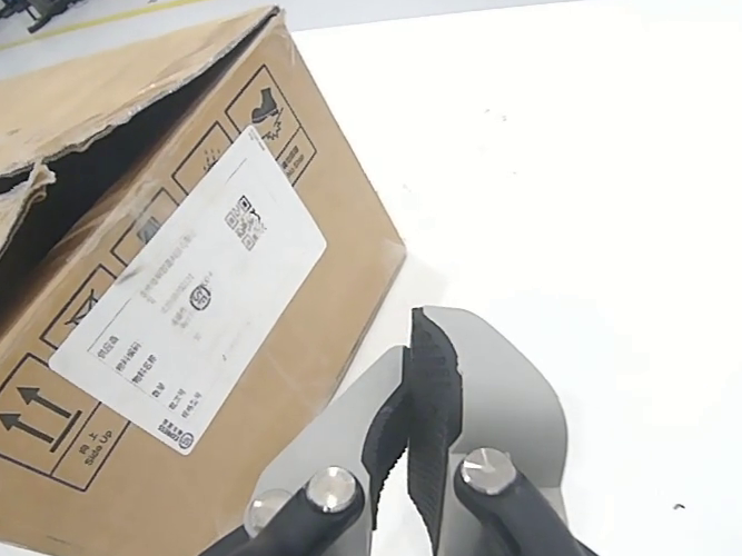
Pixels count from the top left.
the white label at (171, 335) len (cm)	12.5
